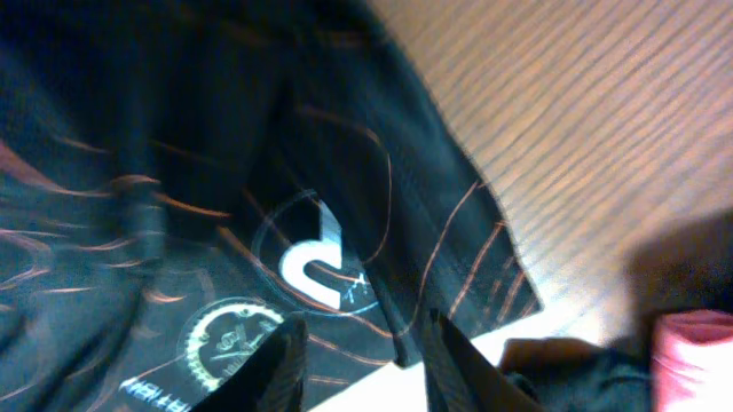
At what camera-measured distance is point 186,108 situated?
107 mm

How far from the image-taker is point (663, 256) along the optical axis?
0.433 feet

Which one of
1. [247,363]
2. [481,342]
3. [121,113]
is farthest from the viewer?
[481,342]

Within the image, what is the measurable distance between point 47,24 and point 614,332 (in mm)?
208

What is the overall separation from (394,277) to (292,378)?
56 millimetres

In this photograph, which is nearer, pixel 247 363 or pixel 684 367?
pixel 247 363

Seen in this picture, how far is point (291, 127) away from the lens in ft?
0.360

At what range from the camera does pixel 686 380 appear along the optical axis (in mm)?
124

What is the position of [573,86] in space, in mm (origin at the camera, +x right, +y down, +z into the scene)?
(63, -36, 111)

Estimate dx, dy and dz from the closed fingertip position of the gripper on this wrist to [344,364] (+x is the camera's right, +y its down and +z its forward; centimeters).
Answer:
(-0.7, 2.4, 4.0)

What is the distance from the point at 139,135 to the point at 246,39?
42mm

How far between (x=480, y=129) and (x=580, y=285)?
2.75 inches

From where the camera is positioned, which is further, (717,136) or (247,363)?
(717,136)

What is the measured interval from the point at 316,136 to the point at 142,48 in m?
0.053

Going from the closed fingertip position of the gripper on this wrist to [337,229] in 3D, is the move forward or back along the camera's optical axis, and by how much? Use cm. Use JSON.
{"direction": "forward", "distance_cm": 2.4}

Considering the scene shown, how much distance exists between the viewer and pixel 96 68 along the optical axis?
0.333 ft

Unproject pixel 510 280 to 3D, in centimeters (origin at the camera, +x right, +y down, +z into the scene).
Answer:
(5.2, 2.7, 13.0)

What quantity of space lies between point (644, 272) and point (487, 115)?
8.5 cm

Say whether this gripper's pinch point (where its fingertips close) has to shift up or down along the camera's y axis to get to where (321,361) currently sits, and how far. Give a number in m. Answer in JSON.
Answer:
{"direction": "down", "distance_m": 0.022}

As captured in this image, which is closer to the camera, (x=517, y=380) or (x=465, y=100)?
(x=465, y=100)

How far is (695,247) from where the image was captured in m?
0.132

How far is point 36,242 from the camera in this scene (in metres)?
0.114

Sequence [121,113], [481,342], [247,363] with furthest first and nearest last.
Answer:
[481,342] > [121,113] > [247,363]

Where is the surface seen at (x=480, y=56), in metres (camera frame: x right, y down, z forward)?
(0.034, -0.043, 0.107)

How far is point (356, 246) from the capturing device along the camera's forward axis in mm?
121

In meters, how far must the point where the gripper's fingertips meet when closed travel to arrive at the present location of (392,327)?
0.039

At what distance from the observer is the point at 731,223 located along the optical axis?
13.0cm
